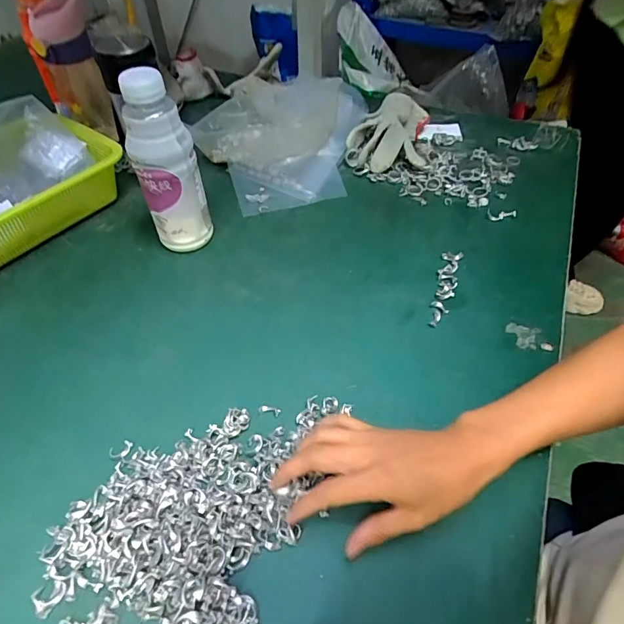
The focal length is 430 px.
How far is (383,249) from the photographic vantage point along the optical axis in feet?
1.748

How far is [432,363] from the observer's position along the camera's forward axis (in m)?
0.427

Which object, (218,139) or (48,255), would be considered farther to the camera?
(218,139)

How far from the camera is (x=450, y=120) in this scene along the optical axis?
747 millimetres

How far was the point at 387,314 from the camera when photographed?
0.469 metres

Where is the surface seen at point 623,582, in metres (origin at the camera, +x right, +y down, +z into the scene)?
(0.176, 0.153, 0.242)

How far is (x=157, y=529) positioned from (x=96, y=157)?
47.5cm

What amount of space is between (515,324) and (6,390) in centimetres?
50.3

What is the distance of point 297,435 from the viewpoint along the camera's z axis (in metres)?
0.361

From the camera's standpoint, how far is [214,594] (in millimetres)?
289

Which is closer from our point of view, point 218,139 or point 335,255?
point 335,255

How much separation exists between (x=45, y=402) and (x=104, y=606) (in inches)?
7.34

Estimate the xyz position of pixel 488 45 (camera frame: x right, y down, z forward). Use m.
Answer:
(0.568, -0.858, 1.390)

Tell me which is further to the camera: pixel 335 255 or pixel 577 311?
pixel 577 311

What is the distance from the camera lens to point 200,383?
408mm

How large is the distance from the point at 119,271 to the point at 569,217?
22.78 inches

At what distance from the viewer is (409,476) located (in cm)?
29.0

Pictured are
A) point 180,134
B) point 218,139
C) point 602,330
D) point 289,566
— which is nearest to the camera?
point 289,566

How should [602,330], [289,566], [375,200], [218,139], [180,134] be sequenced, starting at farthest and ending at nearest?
1. [602,330]
2. [218,139]
3. [375,200]
4. [180,134]
5. [289,566]

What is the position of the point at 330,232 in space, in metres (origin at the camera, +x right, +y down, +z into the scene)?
(0.023, -0.101, 0.548)

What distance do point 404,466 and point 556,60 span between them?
125.9 centimetres

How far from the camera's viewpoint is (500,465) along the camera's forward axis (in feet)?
0.977

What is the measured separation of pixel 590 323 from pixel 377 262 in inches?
48.29
